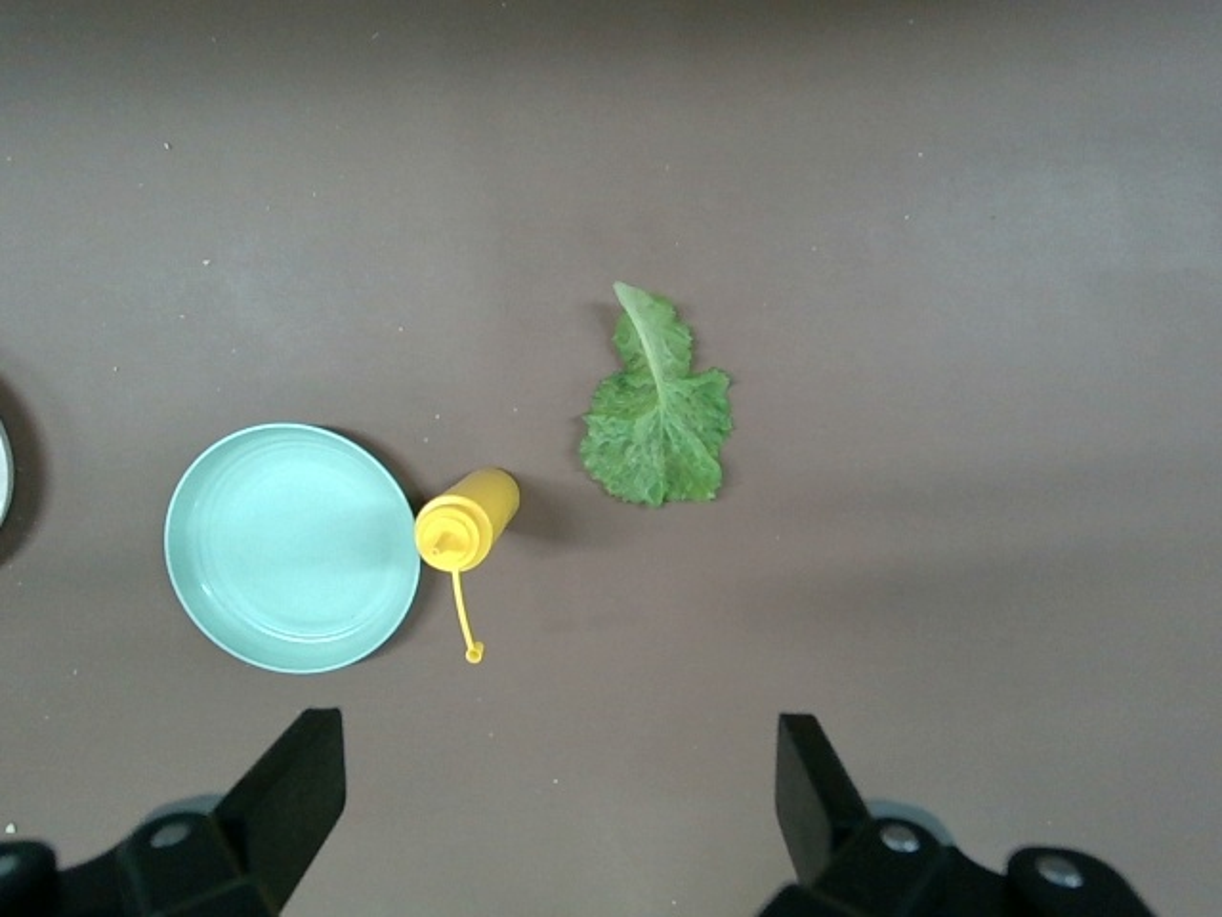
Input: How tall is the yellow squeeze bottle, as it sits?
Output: It's 156 mm tall.
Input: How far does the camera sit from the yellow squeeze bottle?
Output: I'd say 429 mm.
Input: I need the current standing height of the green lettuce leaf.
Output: It's 37 mm tall.
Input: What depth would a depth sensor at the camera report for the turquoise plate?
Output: The depth is 585 mm.
